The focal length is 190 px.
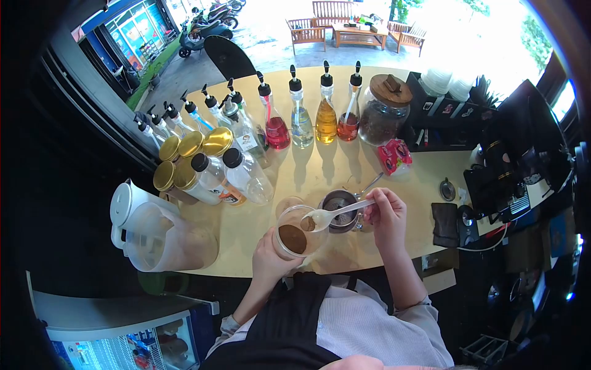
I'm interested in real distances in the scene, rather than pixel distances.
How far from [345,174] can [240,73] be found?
0.849 m

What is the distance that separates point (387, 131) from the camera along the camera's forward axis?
1.701 ft

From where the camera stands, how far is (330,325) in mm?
238

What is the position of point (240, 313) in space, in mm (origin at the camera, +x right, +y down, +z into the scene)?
(-140, 292, 367)

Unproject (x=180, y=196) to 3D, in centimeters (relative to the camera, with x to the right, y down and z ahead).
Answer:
(-42.1, 2.2, 57.9)

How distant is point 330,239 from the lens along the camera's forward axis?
511 mm

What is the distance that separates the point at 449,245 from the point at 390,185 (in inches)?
11.63

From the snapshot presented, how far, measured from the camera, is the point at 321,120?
1.715ft

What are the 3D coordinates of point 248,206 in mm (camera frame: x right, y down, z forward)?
(-154, 47, 564)

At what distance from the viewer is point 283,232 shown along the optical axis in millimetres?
484

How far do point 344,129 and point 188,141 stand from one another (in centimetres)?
47.6

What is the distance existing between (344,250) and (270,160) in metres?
0.364

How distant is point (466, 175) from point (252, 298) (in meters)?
0.825

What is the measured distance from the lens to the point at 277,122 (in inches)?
20.46

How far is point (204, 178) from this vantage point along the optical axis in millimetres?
454

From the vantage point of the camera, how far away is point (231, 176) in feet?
1.434

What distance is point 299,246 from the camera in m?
0.458
